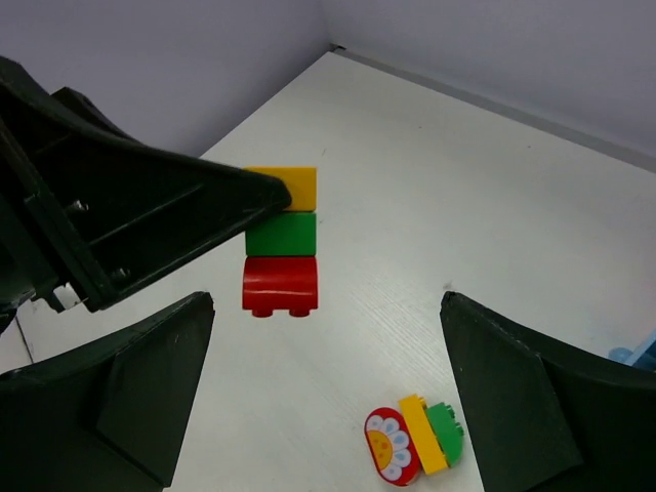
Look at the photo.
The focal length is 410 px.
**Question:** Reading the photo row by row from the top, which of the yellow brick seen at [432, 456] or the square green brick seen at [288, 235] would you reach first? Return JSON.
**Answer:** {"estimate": "the square green brick"}

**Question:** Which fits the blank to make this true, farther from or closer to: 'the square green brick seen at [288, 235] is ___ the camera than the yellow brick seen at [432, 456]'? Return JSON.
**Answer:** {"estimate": "closer to"}

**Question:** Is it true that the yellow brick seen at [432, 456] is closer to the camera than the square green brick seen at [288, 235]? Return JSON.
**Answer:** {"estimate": "no"}

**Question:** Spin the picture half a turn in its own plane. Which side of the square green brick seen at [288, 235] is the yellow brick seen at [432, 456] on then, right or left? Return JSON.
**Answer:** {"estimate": "left"}

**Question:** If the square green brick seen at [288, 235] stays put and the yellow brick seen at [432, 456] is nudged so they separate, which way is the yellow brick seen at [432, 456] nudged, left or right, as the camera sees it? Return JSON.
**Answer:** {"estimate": "right"}

